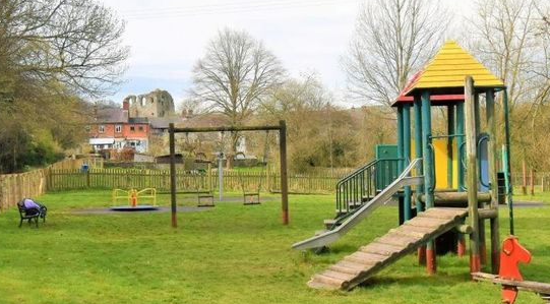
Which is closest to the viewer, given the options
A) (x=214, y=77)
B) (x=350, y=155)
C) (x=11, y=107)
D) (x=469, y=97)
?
(x=469, y=97)

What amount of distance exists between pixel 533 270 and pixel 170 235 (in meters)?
8.98

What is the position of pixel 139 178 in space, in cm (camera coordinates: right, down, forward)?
(-766, 150, 4025)

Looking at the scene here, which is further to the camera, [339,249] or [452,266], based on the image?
[339,249]

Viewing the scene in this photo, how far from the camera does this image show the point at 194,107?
64.9 m

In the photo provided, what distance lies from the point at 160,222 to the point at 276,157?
1641 inches

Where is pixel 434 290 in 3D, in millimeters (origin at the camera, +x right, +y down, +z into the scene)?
(2241, 1942, 10007)

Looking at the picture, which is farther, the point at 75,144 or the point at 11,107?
the point at 75,144

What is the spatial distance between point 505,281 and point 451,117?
29.2 feet

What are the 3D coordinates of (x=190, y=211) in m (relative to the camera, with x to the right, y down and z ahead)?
(-2.90, 2.07, 24.47)

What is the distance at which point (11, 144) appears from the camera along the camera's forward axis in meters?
44.8

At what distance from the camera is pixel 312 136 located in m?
48.4

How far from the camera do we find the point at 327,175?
4424 cm

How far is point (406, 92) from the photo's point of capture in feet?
42.5

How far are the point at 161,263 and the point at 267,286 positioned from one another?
283 centimetres

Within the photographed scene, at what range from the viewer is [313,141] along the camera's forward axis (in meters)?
47.6

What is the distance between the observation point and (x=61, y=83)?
31523mm

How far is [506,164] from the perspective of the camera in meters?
11.3

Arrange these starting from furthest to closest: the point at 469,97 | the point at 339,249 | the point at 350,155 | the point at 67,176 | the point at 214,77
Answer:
the point at 214,77 → the point at 350,155 → the point at 67,176 → the point at 339,249 → the point at 469,97

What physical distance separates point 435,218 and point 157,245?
6.63 m

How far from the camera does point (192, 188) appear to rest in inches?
1539

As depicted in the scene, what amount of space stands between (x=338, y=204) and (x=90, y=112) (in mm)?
27942

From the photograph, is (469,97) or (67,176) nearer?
(469,97)
